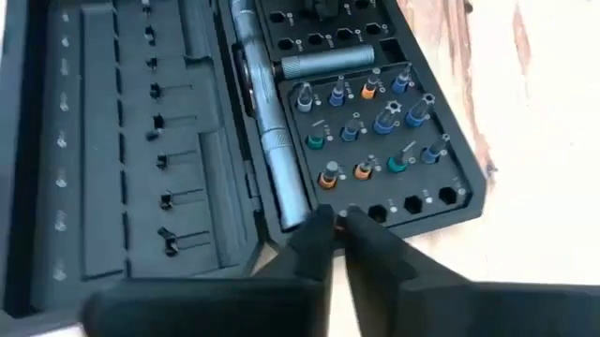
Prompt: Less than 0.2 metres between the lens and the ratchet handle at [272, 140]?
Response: yes

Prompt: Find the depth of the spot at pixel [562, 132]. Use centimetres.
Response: approximately 16 centimetres

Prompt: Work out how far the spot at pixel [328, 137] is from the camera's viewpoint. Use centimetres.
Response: approximately 14 centimetres

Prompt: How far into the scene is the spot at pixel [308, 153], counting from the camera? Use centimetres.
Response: approximately 13 centimetres

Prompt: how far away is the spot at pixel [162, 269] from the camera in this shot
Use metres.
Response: approximately 0.12 metres

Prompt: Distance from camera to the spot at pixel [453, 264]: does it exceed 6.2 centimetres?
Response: yes

